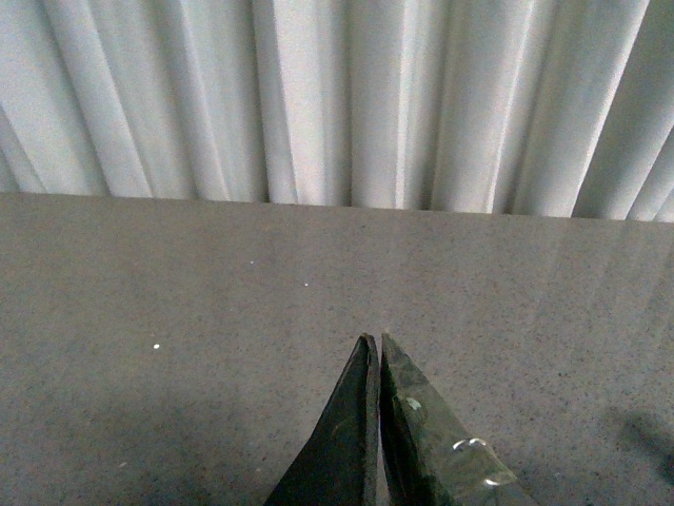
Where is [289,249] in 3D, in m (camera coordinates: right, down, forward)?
(-0.065, -0.014, 0.576)

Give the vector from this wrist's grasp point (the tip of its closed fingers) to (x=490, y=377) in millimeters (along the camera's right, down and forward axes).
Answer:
(130, 86, 277)

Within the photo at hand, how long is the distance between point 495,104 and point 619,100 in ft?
0.540

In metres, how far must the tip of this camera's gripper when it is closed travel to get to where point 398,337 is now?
0.332

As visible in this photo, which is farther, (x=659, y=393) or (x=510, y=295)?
(x=510, y=295)

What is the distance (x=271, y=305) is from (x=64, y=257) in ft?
1.006

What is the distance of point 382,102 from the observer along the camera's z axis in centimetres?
56.6

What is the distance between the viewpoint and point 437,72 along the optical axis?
0.569 m

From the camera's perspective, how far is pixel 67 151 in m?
0.657

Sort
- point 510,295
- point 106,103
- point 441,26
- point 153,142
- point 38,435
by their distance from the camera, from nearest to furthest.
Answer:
point 38,435, point 510,295, point 441,26, point 106,103, point 153,142

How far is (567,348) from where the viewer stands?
412mm

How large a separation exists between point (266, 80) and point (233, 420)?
1.388ft

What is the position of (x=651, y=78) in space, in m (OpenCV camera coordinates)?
(0.391, -0.224, 0.518)

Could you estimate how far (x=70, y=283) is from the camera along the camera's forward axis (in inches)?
19.94

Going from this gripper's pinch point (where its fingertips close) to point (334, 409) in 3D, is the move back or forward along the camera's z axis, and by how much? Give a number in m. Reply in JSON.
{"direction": "back", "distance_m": 0.030}

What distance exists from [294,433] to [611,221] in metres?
0.588

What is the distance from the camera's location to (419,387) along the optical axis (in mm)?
78

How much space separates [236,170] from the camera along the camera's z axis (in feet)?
2.154

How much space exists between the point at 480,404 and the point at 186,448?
0.241 metres

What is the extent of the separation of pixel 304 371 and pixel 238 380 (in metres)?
0.060

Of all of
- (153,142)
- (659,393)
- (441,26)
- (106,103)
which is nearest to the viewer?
(659,393)

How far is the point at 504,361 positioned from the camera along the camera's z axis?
0.397 meters

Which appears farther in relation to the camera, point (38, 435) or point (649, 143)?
point (649, 143)

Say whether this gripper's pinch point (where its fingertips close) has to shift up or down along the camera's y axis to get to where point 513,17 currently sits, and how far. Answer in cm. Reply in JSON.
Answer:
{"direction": "up", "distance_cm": 30.5}

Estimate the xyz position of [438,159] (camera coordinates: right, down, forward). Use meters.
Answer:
(0.155, -0.151, 0.640)

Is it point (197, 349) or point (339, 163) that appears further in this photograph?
point (339, 163)

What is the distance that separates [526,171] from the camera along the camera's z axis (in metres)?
0.634
